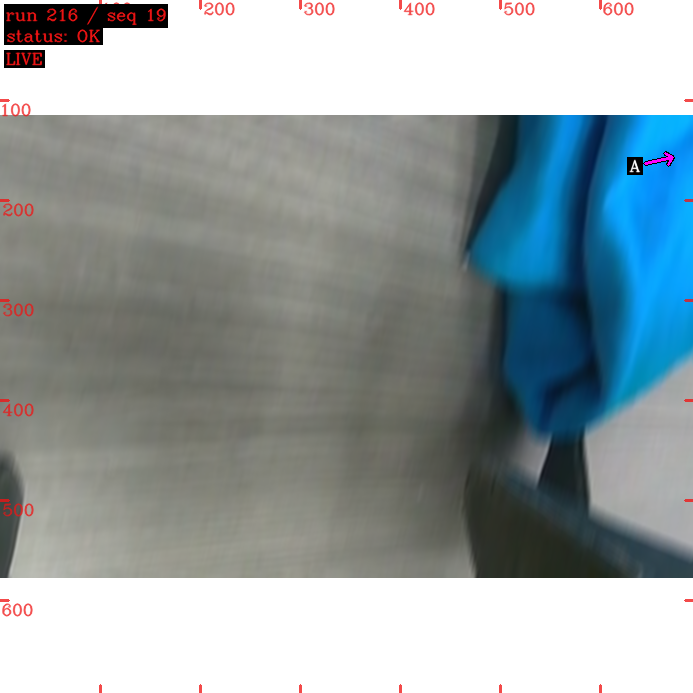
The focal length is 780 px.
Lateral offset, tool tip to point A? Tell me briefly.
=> It comes to 0.122 m right.
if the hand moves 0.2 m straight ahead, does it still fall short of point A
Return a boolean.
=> false
